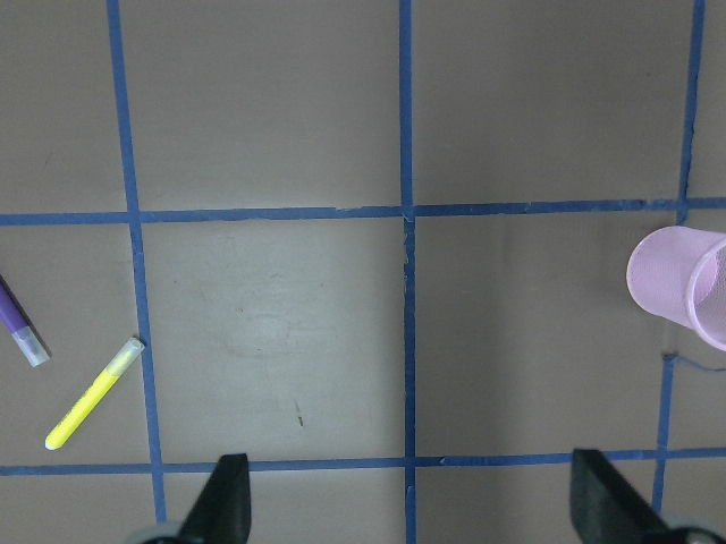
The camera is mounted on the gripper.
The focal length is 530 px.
Input: gripper to the cup seen at column 681, row 283 move?? left right up down fwd back
Output: 0.218 m right / 0.024 m up / 0.233 m forward.
Input: How far forward until the jaws are level with the purple pen seen at column 22, row 326?
Output: About 0.307 m.
Input: In which lateral direction, left or right, does the purple pen seen at column 22, row 326 sit relative to the gripper?
Output: Left.
